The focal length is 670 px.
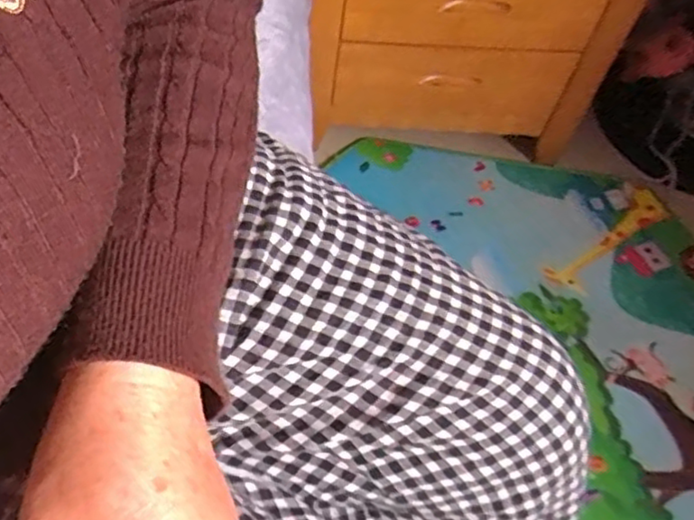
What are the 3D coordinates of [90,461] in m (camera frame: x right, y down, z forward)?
(-0.081, 0.063, 0.208)

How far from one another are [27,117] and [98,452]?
0.106 m

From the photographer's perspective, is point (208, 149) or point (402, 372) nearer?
point (208, 149)

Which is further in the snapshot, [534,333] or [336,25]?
[336,25]

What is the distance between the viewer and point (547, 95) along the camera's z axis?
3.818ft

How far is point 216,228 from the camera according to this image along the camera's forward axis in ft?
0.901

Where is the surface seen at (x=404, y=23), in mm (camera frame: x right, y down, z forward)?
(86, -367, 1027)

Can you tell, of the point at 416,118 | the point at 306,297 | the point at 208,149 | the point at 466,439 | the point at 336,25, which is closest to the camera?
the point at 208,149

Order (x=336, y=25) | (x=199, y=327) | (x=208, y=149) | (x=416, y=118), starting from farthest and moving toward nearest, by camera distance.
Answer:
(x=416, y=118)
(x=336, y=25)
(x=208, y=149)
(x=199, y=327)

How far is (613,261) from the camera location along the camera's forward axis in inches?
48.23

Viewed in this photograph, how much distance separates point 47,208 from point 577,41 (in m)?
1.043

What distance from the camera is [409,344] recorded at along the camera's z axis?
421 mm

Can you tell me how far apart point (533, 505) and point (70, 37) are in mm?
419

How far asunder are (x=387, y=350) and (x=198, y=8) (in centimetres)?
22.6

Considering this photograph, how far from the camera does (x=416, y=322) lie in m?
0.427

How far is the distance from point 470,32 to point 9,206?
3.191 feet

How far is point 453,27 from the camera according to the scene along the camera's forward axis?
104.0 centimetres

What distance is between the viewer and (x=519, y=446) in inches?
17.84

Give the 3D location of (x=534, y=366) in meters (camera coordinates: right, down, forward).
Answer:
(0.114, 0.064, 0.456)

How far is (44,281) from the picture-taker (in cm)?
20.4

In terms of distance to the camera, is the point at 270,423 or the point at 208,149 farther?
the point at 270,423

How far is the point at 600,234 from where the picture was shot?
1.241 m

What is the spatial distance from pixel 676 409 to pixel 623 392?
73 millimetres
